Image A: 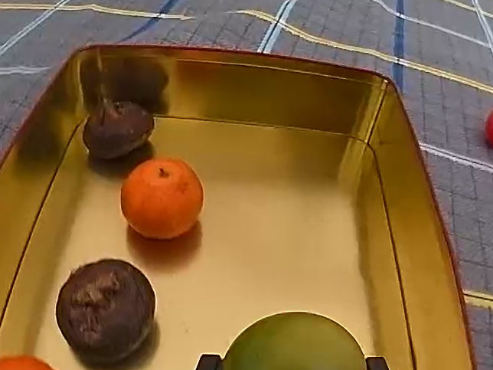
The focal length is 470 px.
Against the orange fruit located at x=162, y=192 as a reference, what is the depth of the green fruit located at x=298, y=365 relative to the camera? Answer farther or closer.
closer
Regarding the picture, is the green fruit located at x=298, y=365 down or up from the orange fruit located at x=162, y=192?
down
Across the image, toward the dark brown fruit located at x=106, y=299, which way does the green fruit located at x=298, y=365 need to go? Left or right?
left
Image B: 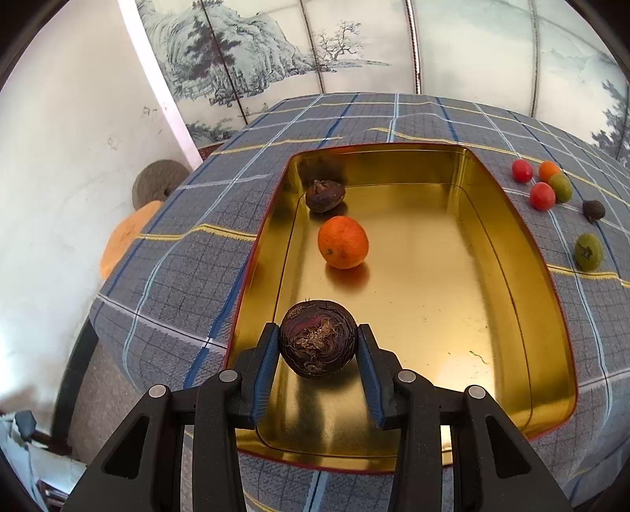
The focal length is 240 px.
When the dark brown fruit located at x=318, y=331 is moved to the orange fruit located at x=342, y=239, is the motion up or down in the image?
up
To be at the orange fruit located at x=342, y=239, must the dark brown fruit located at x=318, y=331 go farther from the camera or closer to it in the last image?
farther
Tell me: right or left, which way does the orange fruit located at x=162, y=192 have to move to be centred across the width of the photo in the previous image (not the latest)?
right
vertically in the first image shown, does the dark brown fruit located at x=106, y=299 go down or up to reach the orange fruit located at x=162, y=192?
up
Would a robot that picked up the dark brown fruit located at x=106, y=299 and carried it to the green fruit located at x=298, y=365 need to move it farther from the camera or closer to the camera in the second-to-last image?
closer
